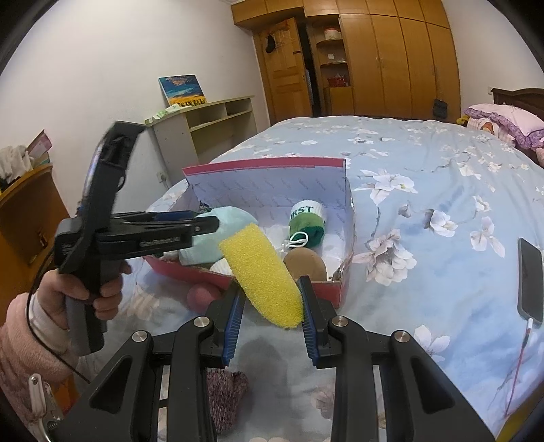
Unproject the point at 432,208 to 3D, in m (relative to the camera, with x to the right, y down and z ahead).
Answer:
(0.254, -0.032, 0.260)

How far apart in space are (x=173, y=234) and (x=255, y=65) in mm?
3671

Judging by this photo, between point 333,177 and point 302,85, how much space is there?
3.174 metres

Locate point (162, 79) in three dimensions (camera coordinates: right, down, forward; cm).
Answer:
(-94.8, -128.0, 127.6)

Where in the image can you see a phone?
(530, 278)

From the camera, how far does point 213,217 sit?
22.7 cm

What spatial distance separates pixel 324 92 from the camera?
2.688m

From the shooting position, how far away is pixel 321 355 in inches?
2.54

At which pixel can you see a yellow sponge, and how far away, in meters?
[261, 272], 0.102 meters

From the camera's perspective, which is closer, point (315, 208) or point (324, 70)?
point (315, 208)

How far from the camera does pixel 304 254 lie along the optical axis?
0.197 m

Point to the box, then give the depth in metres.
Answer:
(333, 292), 0.184 metres

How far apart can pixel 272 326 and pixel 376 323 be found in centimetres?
10.6

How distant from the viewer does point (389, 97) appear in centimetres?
204.7

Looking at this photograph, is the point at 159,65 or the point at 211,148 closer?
the point at 159,65

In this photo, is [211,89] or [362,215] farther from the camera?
[211,89]

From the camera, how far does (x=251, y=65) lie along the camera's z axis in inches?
101.46

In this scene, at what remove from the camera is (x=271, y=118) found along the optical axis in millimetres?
3340

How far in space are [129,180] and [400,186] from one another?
63.45 inches

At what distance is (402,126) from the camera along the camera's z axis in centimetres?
84.9
